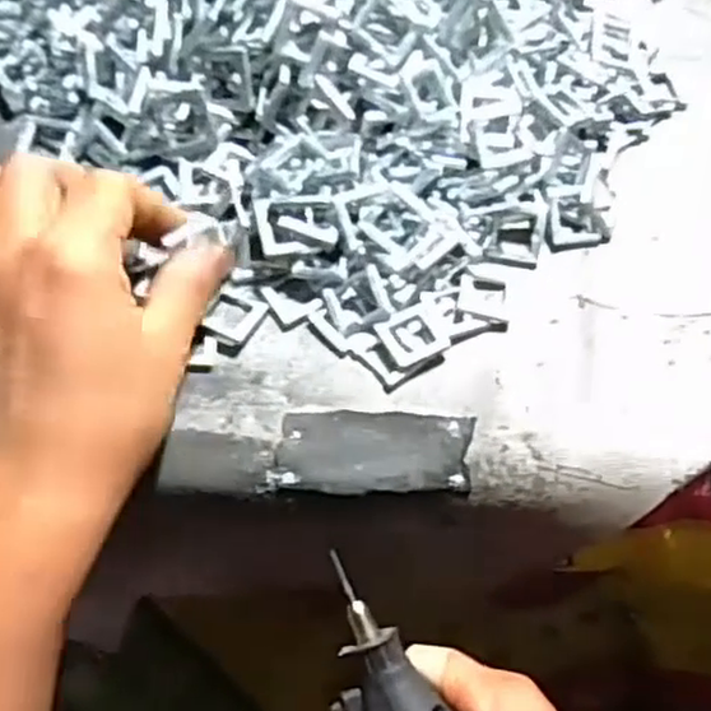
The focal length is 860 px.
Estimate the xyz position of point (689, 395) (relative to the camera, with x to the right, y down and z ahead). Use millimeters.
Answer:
(144, 17, 356)

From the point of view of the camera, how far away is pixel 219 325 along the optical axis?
380mm

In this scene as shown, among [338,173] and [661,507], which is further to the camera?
[338,173]

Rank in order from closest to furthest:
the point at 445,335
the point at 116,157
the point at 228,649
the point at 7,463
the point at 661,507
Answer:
1. the point at 7,463
2. the point at 661,507
3. the point at 445,335
4. the point at 116,157
5. the point at 228,649

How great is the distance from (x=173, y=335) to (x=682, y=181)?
25.2 cm

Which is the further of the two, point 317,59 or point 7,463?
point 317,59

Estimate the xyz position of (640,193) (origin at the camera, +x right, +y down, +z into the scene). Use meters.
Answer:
(0.137, -0.076, 0.411)

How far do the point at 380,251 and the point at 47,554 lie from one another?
176 millimetres

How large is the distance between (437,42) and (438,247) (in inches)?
3.76

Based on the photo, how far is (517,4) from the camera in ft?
1.43

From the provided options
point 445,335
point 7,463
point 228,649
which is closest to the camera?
point 7,463

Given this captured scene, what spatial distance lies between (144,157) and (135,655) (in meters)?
0.25

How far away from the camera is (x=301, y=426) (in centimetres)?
35.5

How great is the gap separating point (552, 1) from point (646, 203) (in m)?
0.11

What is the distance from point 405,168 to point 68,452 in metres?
0.18

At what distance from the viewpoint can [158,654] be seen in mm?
463

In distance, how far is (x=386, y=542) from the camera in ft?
1.20

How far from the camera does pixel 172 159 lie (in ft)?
1.38

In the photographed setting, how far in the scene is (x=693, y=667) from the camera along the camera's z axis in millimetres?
504

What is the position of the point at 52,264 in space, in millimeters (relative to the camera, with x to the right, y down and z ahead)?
(-98, -28, 313)

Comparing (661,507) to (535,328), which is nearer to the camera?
(661,507)

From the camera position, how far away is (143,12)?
43.8 cm

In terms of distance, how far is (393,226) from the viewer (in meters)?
0.38
